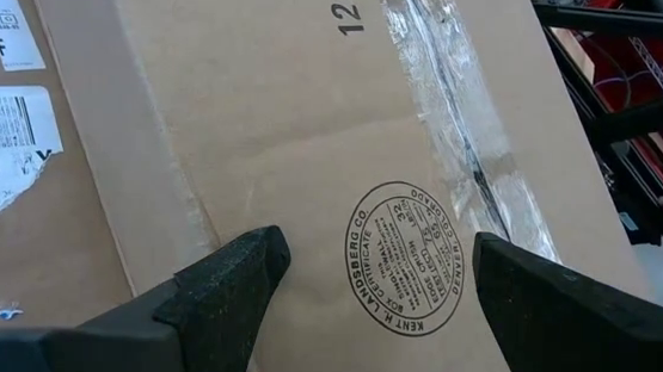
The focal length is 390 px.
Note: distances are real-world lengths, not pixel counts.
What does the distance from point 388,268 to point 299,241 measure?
34 mm

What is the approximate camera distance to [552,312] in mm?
72

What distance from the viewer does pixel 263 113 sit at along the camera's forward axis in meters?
0.119

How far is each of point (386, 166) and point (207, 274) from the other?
3.19 inches

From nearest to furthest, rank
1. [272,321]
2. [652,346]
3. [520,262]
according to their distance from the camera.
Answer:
[652,346] < [520,262] < [272,321]

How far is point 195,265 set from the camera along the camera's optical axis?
0.262 ft

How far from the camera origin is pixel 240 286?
82 mm

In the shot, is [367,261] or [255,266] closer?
[255,266]

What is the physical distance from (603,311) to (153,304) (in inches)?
2.92

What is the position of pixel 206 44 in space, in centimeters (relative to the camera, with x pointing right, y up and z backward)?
(-3.7, 4.2, -11.5)

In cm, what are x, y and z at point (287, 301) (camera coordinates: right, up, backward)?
(-1.2, -3.2, -10.9)

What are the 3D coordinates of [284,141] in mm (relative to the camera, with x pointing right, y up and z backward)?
(-14, 14, -120)

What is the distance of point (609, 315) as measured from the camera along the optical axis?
61 millimetres

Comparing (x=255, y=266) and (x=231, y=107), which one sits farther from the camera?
(x=231, y=107)

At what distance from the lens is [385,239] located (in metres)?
0.132

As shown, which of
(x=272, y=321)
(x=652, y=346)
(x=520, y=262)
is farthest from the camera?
(x=272, y=321)

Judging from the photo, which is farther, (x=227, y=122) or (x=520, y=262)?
(x=227, y=122)

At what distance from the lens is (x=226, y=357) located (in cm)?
7.7

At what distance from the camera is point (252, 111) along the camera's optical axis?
4.61 inches

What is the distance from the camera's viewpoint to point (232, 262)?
3.27 inches

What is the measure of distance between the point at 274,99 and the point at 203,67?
23 mm

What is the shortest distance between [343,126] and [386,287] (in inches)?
2.21

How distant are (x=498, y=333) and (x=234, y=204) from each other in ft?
0.245
